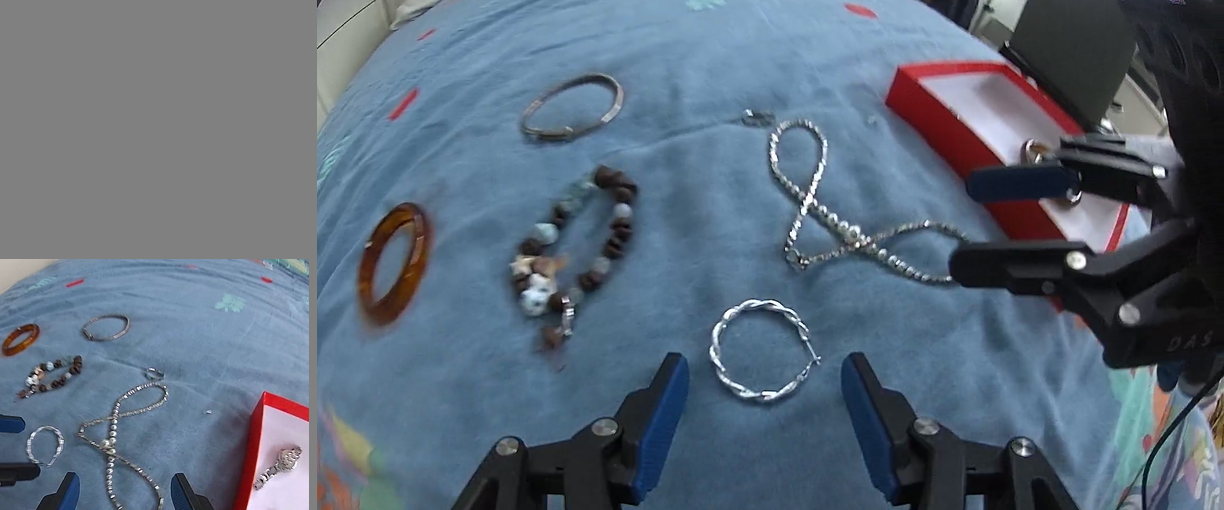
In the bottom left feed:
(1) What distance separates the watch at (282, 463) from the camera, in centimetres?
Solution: About 15.5 cm from the camera.
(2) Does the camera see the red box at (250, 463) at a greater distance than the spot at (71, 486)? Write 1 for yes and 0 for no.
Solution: 1
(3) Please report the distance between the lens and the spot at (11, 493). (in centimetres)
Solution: I'd estimate 13.4 cm.
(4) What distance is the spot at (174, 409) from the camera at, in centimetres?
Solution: 18.8 cm, roughly.
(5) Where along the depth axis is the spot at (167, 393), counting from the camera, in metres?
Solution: That's 0.201 m.
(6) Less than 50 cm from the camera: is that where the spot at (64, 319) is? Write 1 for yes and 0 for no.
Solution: 1
